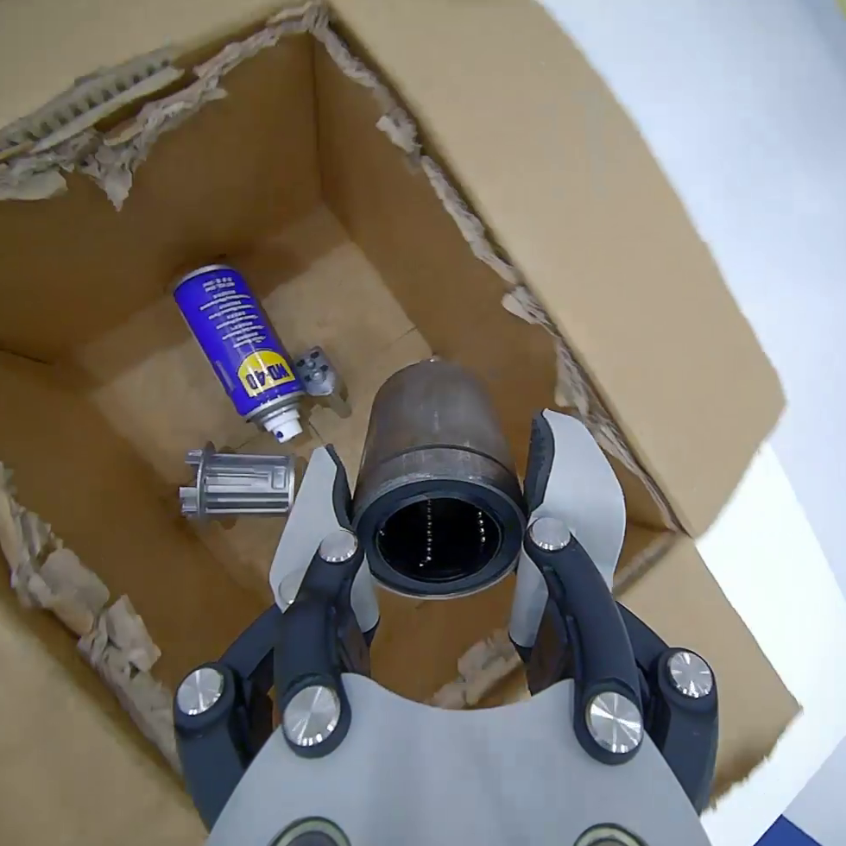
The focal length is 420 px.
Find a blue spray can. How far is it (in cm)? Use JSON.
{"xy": [238, 343], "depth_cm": 26.1}
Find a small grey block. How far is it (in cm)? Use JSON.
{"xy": [317, 368], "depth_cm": 29.7}
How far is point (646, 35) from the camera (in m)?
1.199
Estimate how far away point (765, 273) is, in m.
1.287
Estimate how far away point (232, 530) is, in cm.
29.7
